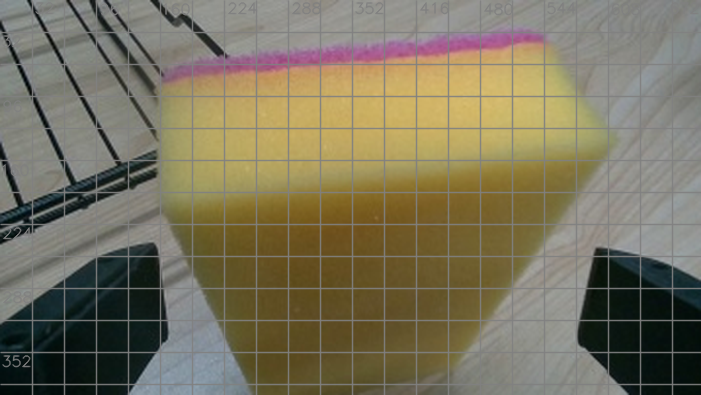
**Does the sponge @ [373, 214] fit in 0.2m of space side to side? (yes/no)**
Yes

